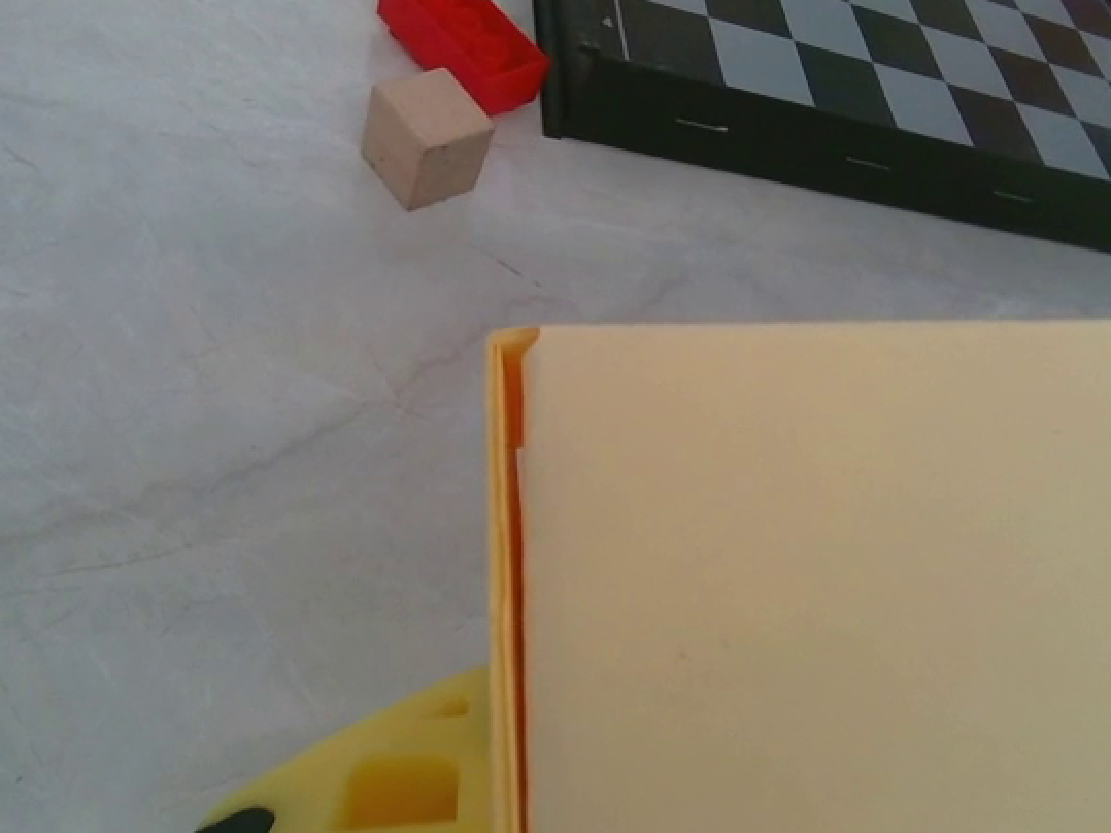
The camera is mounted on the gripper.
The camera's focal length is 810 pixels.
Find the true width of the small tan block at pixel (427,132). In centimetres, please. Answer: 4.0 cm wide.
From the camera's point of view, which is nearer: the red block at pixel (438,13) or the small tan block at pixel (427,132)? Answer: The small tan block is closest.
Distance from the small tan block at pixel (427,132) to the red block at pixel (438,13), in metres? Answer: Approximately 0.075 m.
